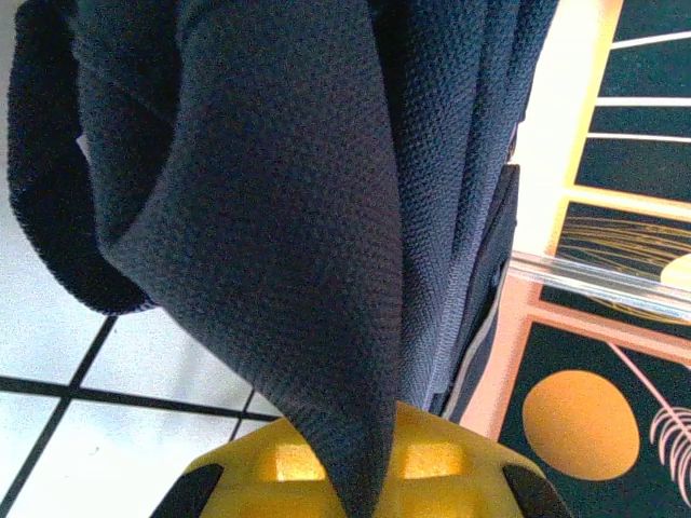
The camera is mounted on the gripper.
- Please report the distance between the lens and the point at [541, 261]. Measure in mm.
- About 815 mm
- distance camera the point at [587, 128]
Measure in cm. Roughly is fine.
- About 49 cm
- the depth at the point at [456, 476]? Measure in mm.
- About 61 mm
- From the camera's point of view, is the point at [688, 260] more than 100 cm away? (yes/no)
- No
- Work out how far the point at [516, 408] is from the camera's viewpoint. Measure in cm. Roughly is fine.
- About 76 cm
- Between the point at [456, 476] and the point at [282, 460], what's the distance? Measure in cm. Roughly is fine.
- About 3 cm
